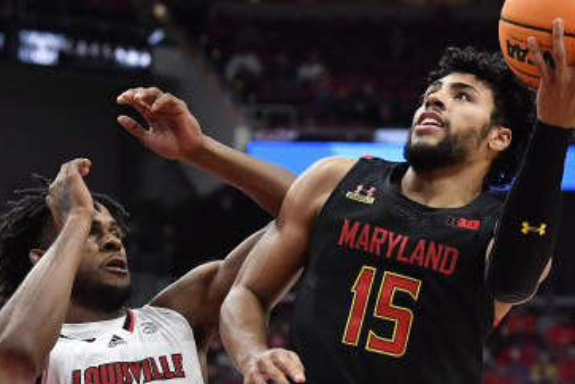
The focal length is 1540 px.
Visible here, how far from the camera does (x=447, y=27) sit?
30512 millimetres

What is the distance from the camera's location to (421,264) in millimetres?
4941

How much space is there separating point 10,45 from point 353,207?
22.5m

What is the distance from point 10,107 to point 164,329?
24.8 metres

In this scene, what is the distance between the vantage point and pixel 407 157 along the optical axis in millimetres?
5130

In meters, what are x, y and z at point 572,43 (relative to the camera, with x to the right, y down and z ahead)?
(0.81, -0.42, 4.42)

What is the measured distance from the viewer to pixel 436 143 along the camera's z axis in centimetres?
507

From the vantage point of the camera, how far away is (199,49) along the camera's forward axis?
28.4m

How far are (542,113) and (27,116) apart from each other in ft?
86.2

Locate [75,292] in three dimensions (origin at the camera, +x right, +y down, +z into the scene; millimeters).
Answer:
(-778, 370, 5648)

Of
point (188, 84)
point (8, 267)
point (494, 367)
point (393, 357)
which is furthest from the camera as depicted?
point (188, 84)

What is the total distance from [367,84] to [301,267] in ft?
75.3

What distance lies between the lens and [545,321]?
990 inches

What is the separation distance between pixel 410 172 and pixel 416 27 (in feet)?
84.1

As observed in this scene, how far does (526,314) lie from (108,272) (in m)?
19.6

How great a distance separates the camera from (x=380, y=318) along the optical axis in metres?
4.91

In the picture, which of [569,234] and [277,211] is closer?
[277,211]

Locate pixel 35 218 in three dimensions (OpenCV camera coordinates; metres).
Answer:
(-0.95, 0.10, 5.84)

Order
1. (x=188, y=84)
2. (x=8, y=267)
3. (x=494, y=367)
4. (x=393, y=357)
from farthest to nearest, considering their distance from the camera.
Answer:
1. (x=188, y=84)
2. (x=494, y=367)
3. (x=8, y=267)
4. (x=393, y=357)

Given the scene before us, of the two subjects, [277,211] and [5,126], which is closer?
[277,211]

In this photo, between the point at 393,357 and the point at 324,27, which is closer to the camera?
the point at 393,357

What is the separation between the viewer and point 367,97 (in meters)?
26.9

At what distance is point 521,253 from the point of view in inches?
179
